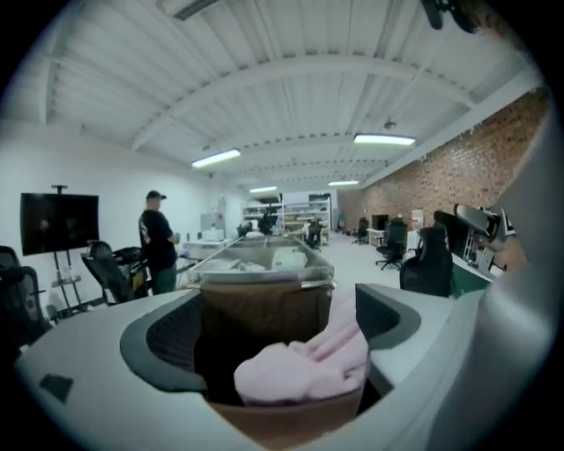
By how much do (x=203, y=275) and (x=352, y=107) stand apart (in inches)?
106.31

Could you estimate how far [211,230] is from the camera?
11.151 feet

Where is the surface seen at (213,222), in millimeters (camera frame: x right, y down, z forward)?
(-1903, -20, 3540)

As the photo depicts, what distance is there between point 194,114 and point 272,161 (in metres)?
2.544

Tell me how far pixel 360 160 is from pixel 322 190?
1833 millimetres

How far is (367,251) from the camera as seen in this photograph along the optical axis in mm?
3961

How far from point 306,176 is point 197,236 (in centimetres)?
424.8

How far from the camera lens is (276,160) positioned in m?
3.724

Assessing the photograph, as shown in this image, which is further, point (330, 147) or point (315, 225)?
point (315, 225)

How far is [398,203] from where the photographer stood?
2.993m

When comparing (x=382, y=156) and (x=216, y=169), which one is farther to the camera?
(x=216, y=169)

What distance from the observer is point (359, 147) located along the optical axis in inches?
111.26

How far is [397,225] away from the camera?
2.524m

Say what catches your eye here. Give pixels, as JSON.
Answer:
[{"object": "laundry cart", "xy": [264, 309]}, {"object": "pink garment", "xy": [305, 371]}]

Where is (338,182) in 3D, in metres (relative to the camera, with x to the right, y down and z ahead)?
(2.267, -1.578, 4.820)

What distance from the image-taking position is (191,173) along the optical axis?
3219 mm

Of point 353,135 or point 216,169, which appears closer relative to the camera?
point 353,135

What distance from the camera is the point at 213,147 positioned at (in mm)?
2630
